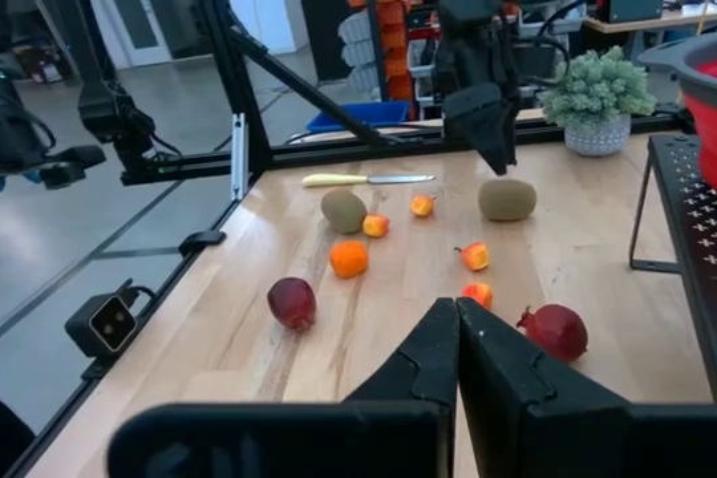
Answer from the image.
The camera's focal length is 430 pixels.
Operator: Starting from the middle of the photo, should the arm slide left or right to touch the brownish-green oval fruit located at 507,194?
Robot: right
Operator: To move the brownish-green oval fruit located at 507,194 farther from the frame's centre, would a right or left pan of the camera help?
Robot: left
